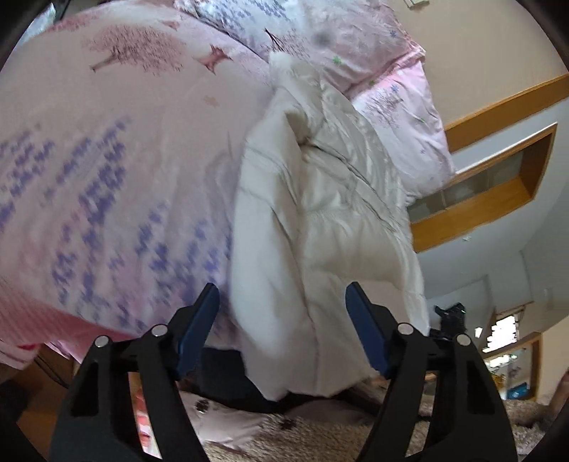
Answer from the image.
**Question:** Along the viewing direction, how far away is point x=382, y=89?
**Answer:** approx. 46.6 centimeters

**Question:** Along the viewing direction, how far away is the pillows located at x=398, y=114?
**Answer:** approx. 50.2 centimeters

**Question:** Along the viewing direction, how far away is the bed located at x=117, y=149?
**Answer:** approx. 9.8 centimeters

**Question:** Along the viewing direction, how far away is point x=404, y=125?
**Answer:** approx. 51.9 centimeters

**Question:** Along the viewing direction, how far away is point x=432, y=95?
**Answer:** approx. 51.5 centimeters

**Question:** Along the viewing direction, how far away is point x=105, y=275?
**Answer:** approx. 7.7 centimeters

